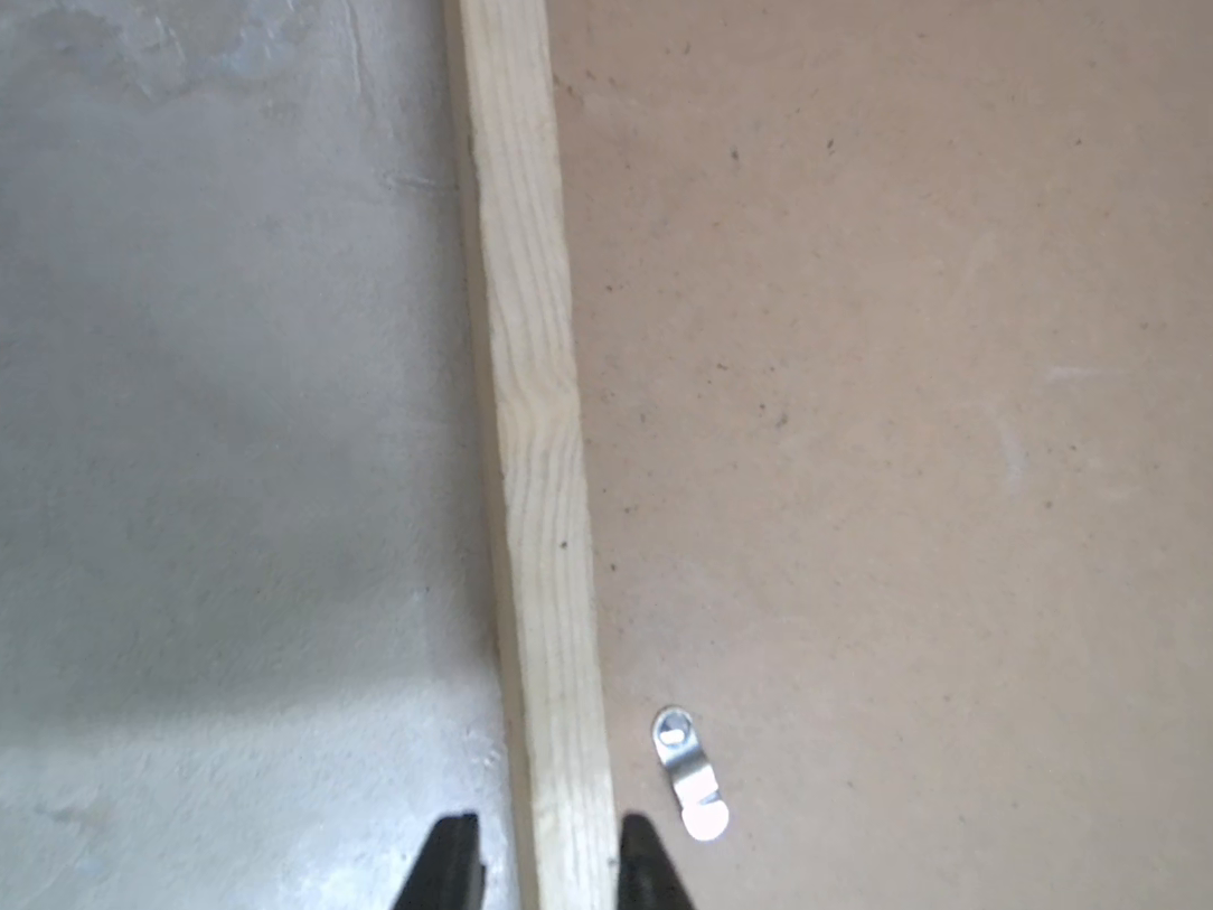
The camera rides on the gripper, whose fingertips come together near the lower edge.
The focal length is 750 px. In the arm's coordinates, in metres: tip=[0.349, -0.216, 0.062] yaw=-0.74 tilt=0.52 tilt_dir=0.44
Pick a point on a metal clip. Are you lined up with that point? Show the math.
Metal clip: at (693, 780)
Going straight down, the gripper lands at: (480, 722)
Error right in the image ≈ 0.043 m
Error up in the image ≈ -0.013 m
Image right, in the arm's axes = (cos(yaw), sin(yaw)) = (cos(-0.74), sin(-0.74)) = (0.738, -0.674)
Image up, in the arm's axes = (-sin(yaw), cos(yaw)) = (0.674, 0.738)
Move = error right · image right + error up · image up = 0.043 · (0.738, -0.674) + (-0.013) · (0.674, 0.738) = (0.023, -0.039) m
Goal = tip + move = (0.349, -0.216) + (0.023, -0.039) = (0.372, -0.255) m
Distance to move = √(0.023² + (-0.039)²) = 0.045 m
Lined up (within 0.02 m)? 0.045 ≥ 0.02, so no
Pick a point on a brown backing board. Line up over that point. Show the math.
Brown backing board: at (1111, 128)
Going straight down, the gripper lands at: (480, 722)
Error right in the image ≈ 0.143 m
Error up in the image ≈ 0.117 m
Image right, in the arm's axes = (cos(yaw), sin(yaw)) = (cos(-0.74), sin(-0.74)) = (0.738, -0.674)
Image up, in the arm's axes = (-sin(yaw), cos(yaw)) = (0.674, 0.738)
Move = error right · image right + error up · image up = 0.143 · (0.738, -0.674) + 0.117 · (0.674, 0.738) = (0.184, -0.010) m
Goal = tip + move = (0.349, -0.216) + (0.184, -0.010) = (0.533, -0.226) m
Distance to move = √(0.184² + (-0.010)²) = 0.184 m
Lined up to begin with (within 0.02 m)? 0.184 ≥ 0.02, so no
